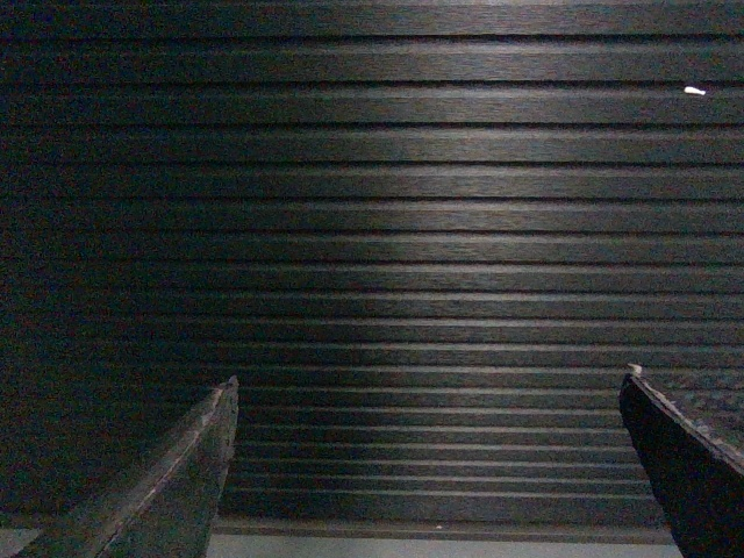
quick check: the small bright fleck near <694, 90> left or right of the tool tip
right
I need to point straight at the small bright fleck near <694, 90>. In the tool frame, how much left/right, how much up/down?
right: 16.4 cm, up: 3.6 cm
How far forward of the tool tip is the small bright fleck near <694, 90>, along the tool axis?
20.9 cm
